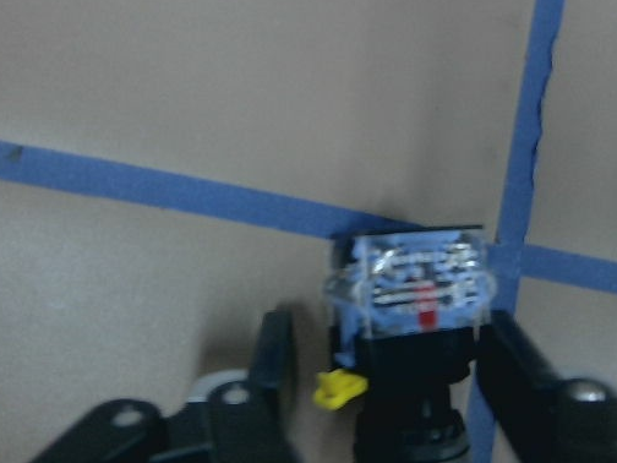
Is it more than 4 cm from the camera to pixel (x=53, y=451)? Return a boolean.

true

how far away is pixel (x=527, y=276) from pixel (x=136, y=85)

12.1 cm

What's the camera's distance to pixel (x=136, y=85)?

15.2 cm

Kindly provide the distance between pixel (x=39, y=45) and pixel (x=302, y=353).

10.5 cm

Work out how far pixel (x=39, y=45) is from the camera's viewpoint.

14.9 cm

